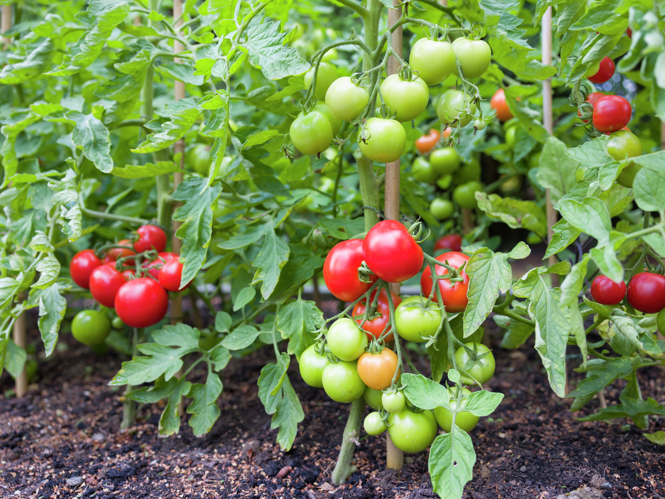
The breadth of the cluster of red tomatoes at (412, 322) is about twenty centimetres.
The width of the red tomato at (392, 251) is seven centimetres.
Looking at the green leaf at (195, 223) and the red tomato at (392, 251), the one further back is the green leaf.
